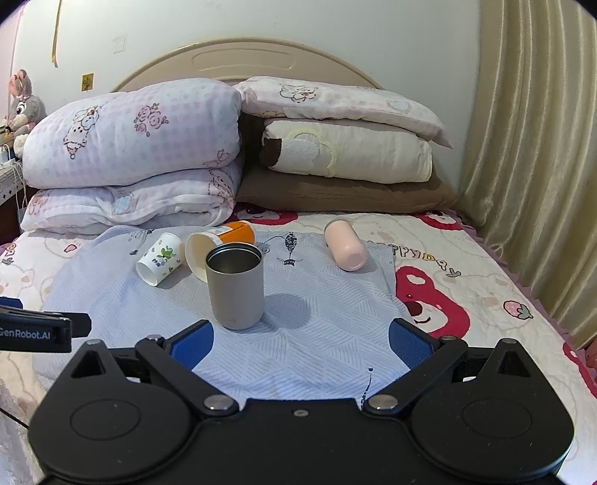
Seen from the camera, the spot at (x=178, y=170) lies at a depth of 23 inches.
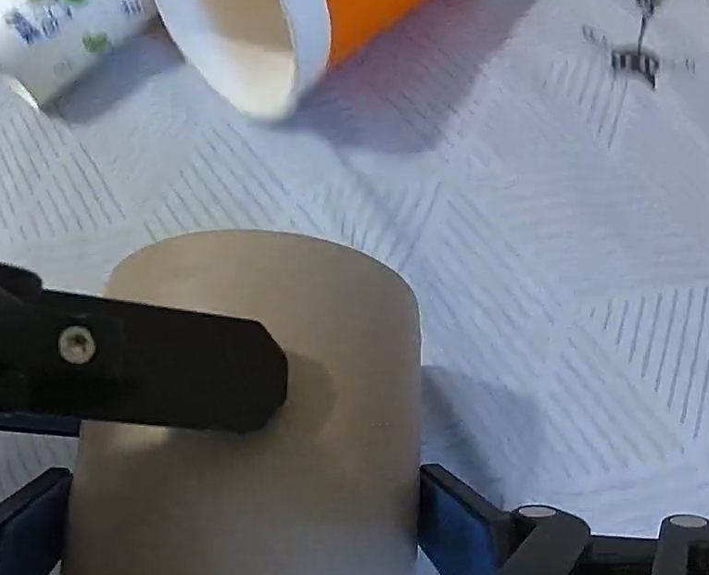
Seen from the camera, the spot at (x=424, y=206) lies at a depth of 9 inches.
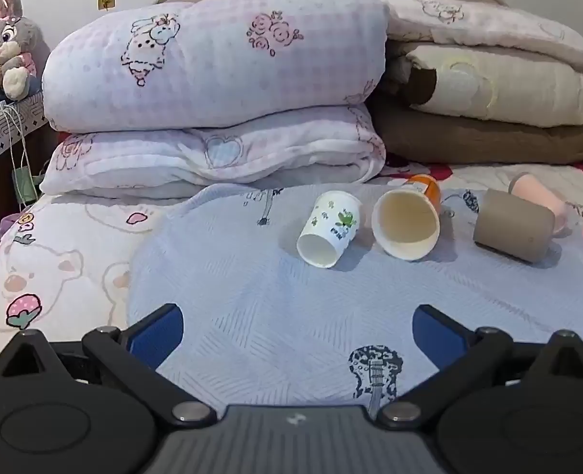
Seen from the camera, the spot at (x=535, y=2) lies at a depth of 33 inches.
